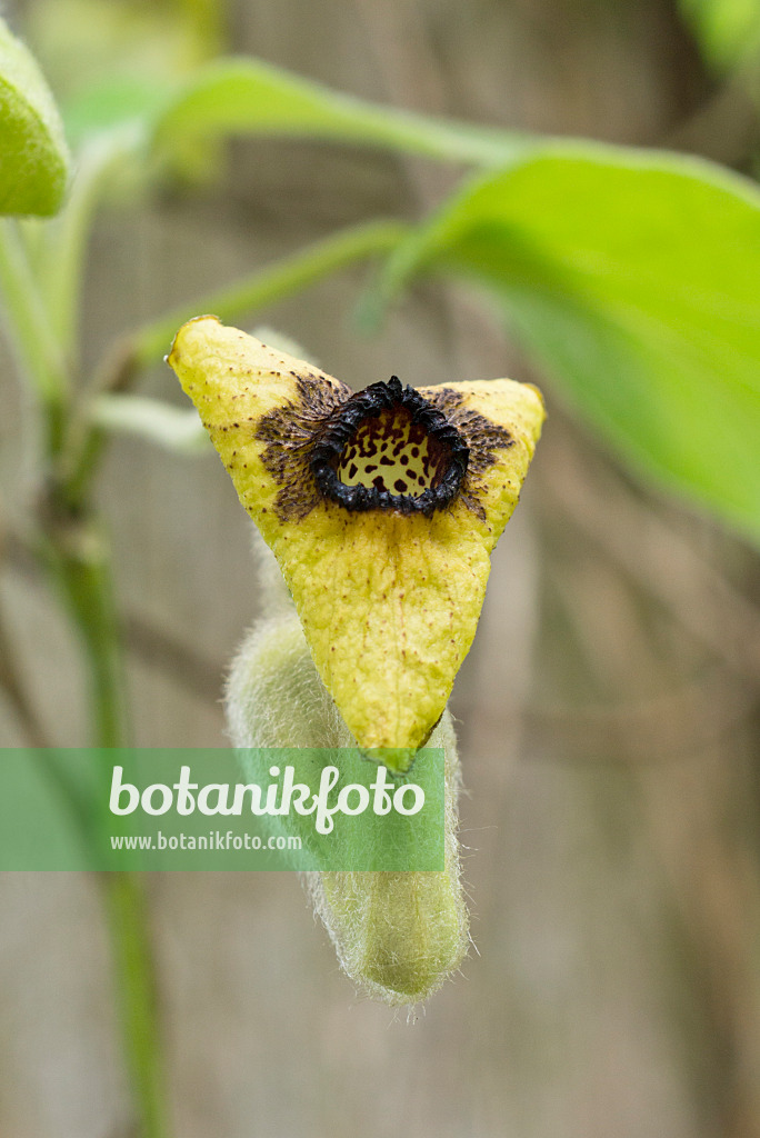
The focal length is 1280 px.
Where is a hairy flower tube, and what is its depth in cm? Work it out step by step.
Location: (349, 904)
Edges: (260, 552), (431, 992)
Apparent size = √((431 - 260)² + (992 - 552)²) = 472 px
Real size ≈ 2.8 cm
Depth = focal length · real size / apparent size = 1280 · 2.8 / 472 = 7.6 cm
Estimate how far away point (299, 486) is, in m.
0.072
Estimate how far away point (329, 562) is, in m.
0.072
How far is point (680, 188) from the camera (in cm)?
11.2
